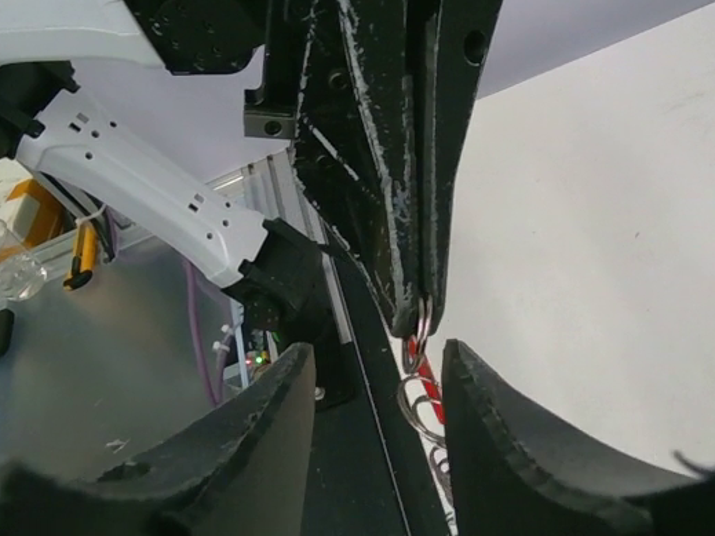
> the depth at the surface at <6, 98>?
42.9 centimetres
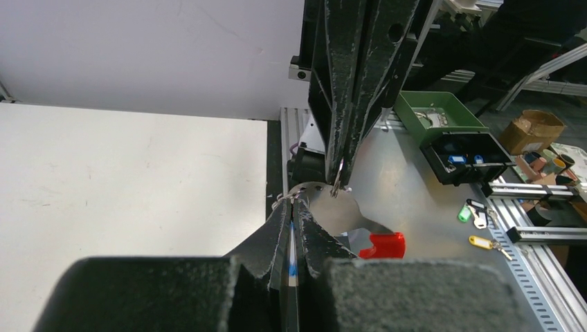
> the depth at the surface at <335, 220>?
17.1 centimetres
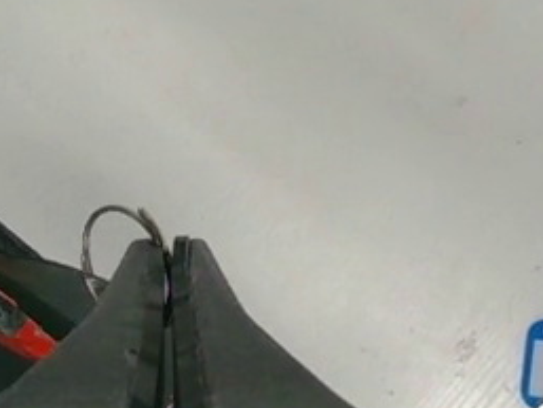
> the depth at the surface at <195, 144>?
55.6 centimetres
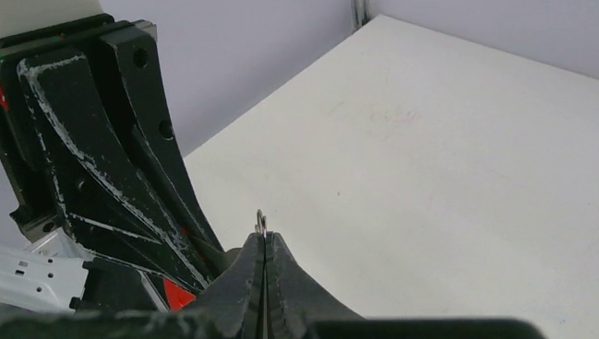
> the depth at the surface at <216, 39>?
74.4 centimetres
